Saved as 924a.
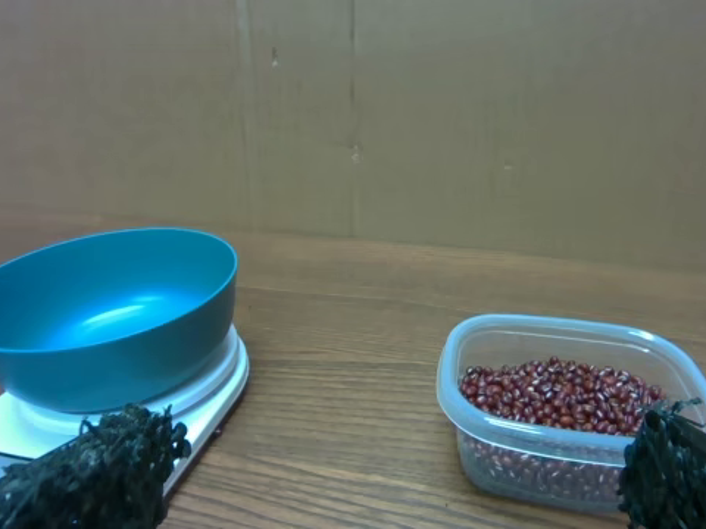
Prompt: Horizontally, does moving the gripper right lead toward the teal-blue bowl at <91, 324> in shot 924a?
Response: No.

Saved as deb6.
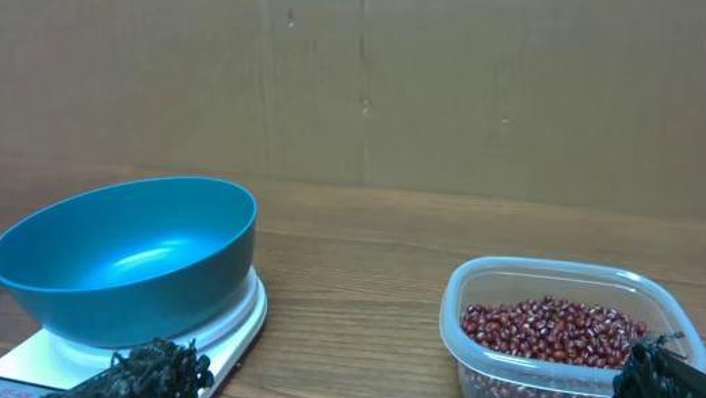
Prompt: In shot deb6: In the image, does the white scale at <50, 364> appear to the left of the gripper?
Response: Yes.

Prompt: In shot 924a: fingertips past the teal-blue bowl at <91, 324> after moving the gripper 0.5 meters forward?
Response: Yes.

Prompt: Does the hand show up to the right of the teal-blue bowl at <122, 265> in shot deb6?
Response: Yes.

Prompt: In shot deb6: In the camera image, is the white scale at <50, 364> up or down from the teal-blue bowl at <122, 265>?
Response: Down.

